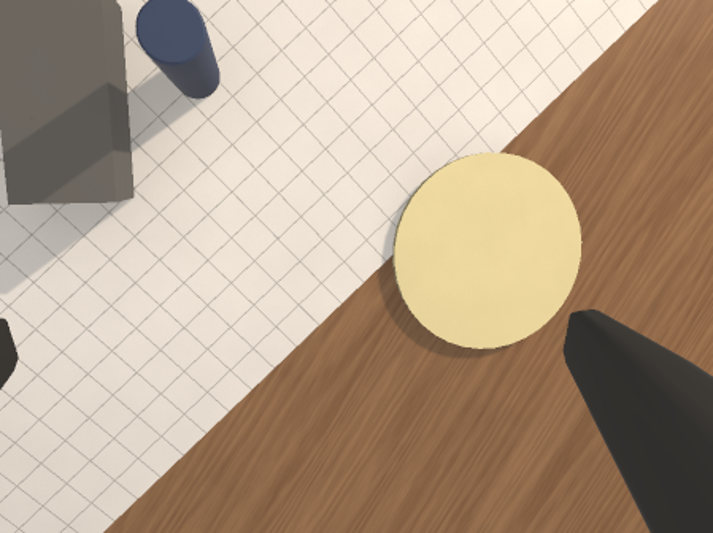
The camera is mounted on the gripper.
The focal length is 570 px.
(1) Checking: how far is the cylinder at (178, 45) from my camera right now?
A. 0.161 m B. 0.291 m
Solution: A
(2) What distance is the block at (61, 91) from the camera at?
A. 0.121 m B. 0.201 m
Solution: B
(3) Estimate depth: the coaster at (486, 249).
A. 0.275 m B. 0.191 m
Solution: A
(4) At what distance from the camera does the point at (539, 376) appear?
A. 0.298 m B. 0.107 m C. 0.179 m
Solution: A
(5) Report the depth value at the point at (292, 440).
A. 0.279 m B. 0.599 m
Solution: A
(6) Measure the block at (61, 91) to the coaster at (486, 249), straight line.
A. 0.193 m B. 0.414 m C. 0.042 m D. 0.090 m
Solution: A
